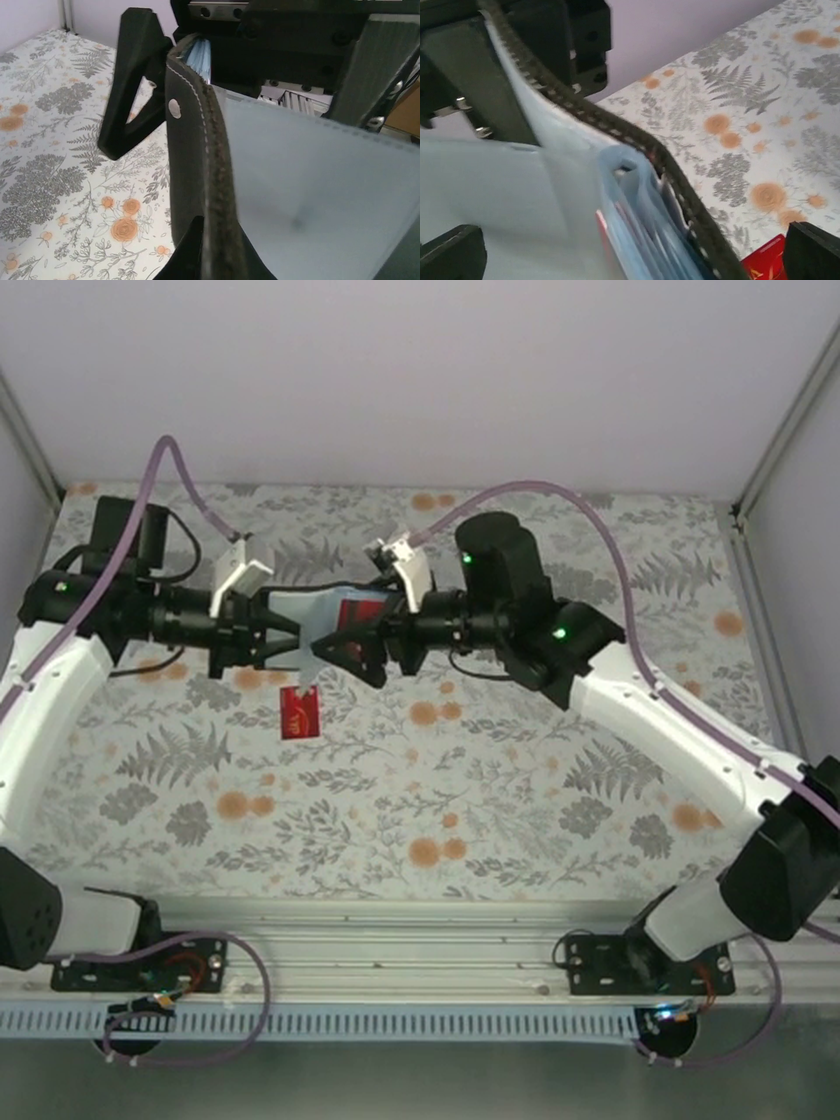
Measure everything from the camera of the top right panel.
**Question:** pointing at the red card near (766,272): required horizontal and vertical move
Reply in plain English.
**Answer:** Lining up the fingers on the red card near (766,272) means moving them 14 centimetres to the right and 23 centimetres down.

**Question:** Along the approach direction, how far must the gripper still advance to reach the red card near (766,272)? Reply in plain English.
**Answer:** Ignoring sideways offset, the red card near (766,272) is ahead of the fingertips along the gripper's axis by 18 centimetres.

